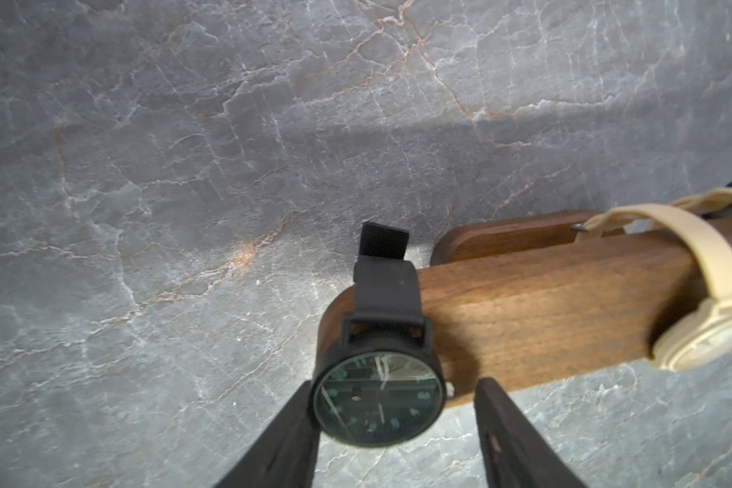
### How far would my fingertips travel in a straight line to get to the black watch at (x=379, y=397)?
1.9cm

